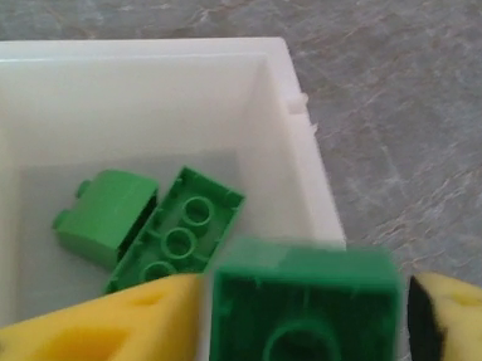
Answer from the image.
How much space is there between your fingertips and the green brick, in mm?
roughly 16 millimetres

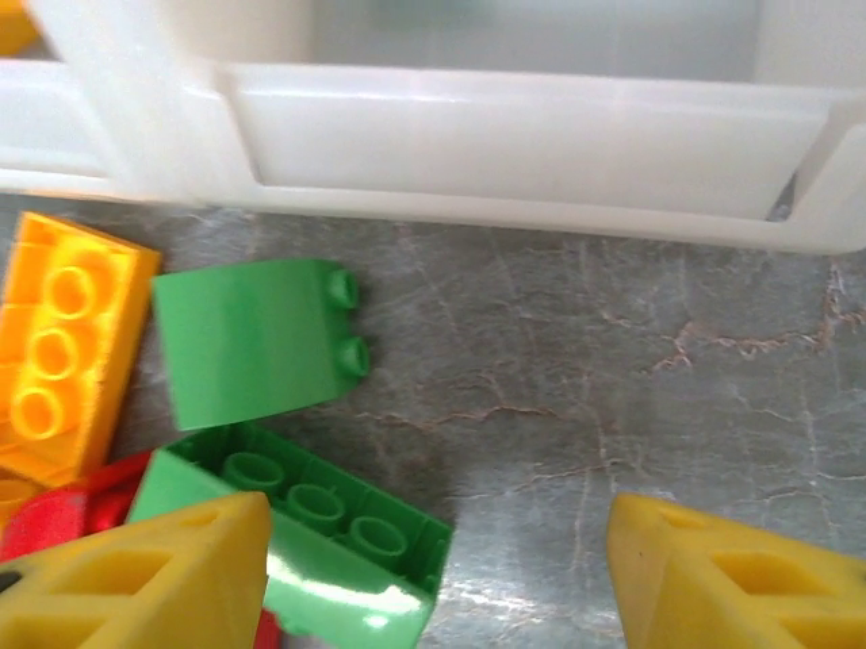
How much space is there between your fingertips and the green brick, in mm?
roughly 28 millimetres

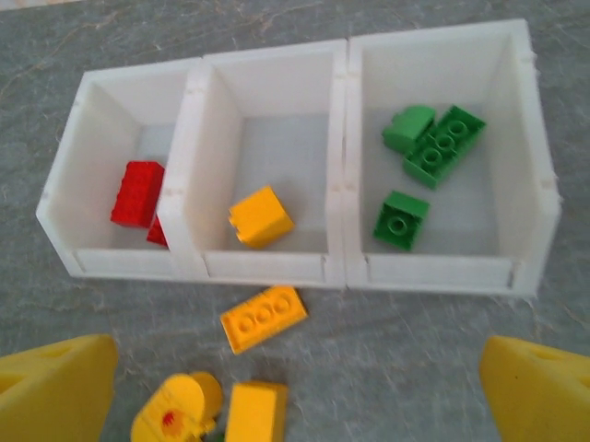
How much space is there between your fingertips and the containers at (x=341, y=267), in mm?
roughly 154 millimetres

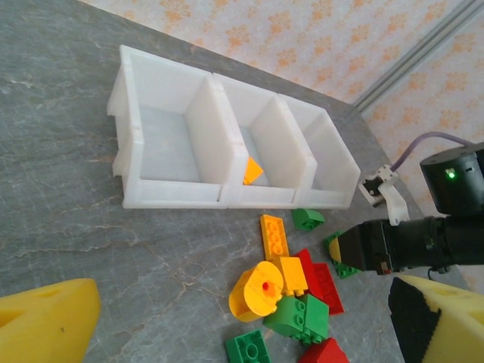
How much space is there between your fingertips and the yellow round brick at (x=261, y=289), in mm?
roughly 229 millimetres

